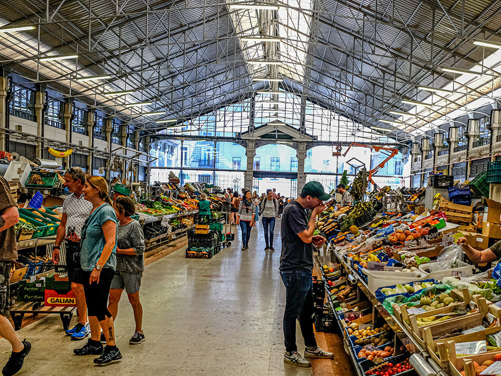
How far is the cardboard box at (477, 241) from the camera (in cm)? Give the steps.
Endpoints: (462, 233), (488, 237)
Real size ≈ 32.2 cm
Size in the image = √((488 - 462)² + (237 - 233)²) = 26 px
Focal length ≈ 490 px
Depth = focal length × real size / size in the image = 490 × 32.2 / 26 = 606.8 cm
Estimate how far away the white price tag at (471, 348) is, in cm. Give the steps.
Endpoints: (455, 349), (486, 346)
Real size ≈ 17.0 cm
Size in the image = √((486 - 455)² + (349 - 346)²) = 31 px
Depth = focal length × real size / size in the image = 490 × 17.0 / 31 = 268.7 cm
